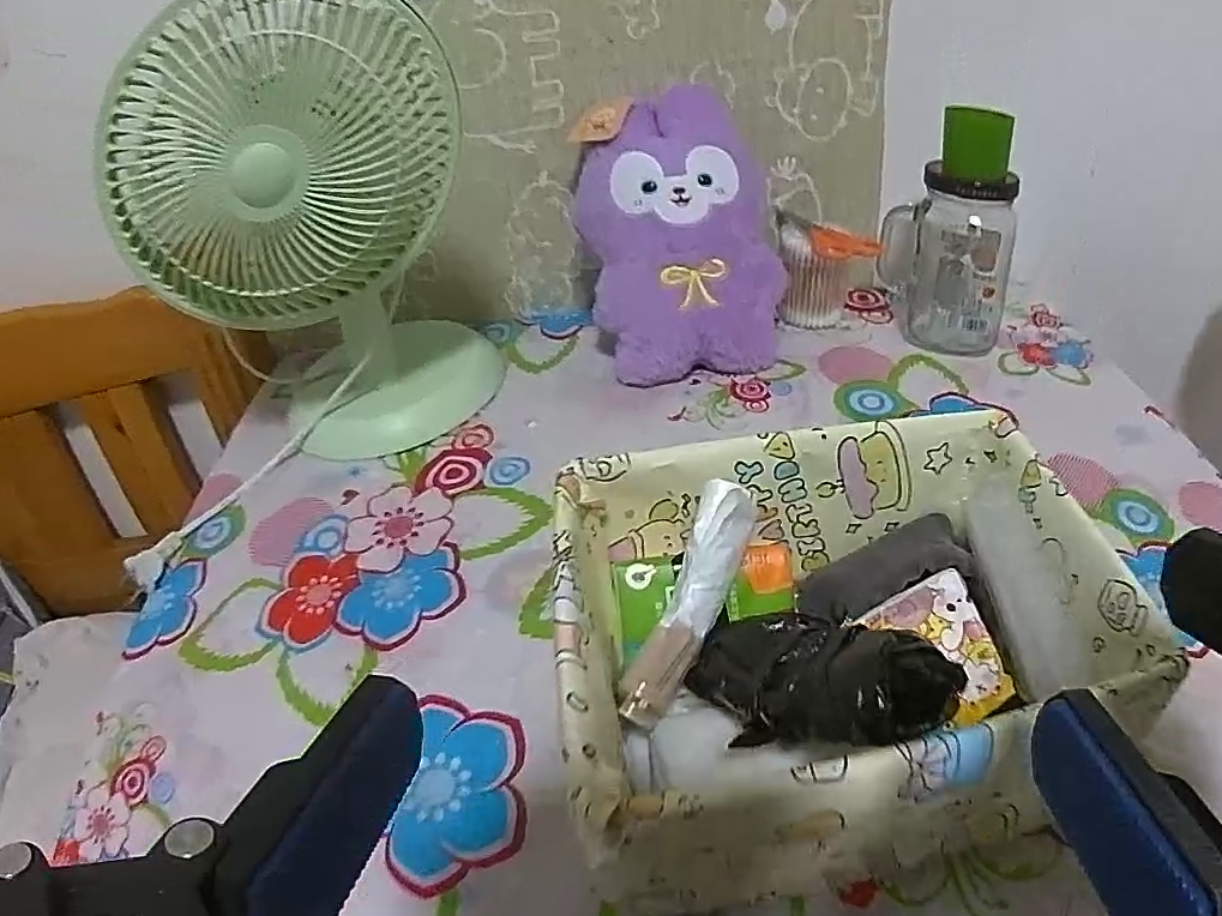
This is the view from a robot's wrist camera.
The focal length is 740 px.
If the purple plush toy tows the green desk fan behind it, which way is the pair heading in the image, left or right?
A. left B. right
B.
If someone behind the camera can't find the green desk fan, should I say check to the right or left of the purple plush toy?
A. left B. right
A.
Say someone nudges the fabric box at pixel column 810, row 827 straight away from the middle of the picture. Would it slide right or left?
A. right B. left
A.
